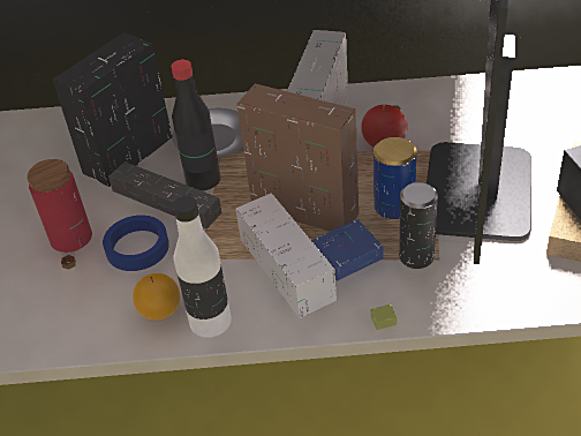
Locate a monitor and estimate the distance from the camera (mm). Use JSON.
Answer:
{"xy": [462, 158], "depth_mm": 1444}

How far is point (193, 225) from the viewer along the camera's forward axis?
3.596 feet

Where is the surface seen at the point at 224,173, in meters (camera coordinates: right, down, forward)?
(-0.113, -0.076, 1.478)

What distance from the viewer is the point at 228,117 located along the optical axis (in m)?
1.572

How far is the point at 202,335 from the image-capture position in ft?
4.019

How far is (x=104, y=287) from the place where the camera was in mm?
1310

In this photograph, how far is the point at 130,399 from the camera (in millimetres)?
2263

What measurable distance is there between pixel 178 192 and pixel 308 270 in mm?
304

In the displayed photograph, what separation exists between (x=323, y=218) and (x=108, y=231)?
336 mm

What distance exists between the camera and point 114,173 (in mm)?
1444

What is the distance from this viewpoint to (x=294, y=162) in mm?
1288

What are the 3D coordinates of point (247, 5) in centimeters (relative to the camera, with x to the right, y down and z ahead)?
(-8.4, -41.3, 167.2)

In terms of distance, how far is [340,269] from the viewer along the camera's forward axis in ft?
4.163
